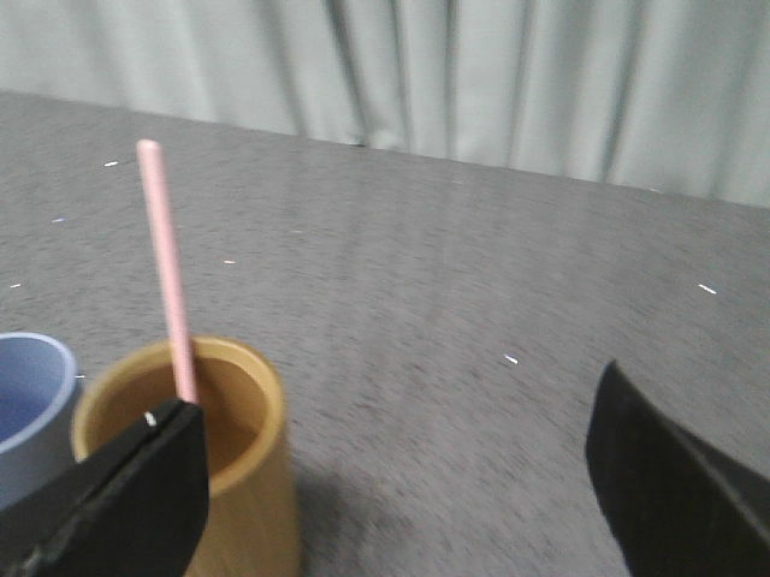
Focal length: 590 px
What is the two-direction offset between the gripper axis and the pale pink chopstick near x=148, y=149? A rough figure will do. 100 mm left and 33 mm up should do it.
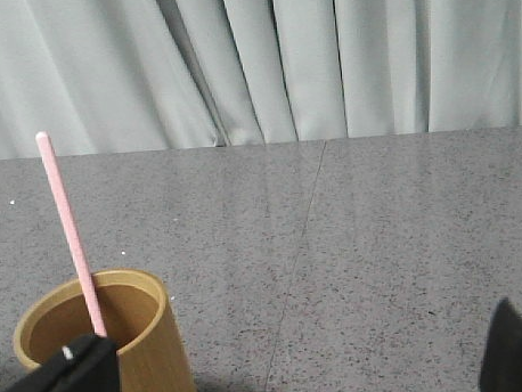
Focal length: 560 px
What is the two-direction offset between the gripper axis and the pale pink chopstick near x=42, y=138? A rough figure will do. 121 mm left and 10 mm up should do it.
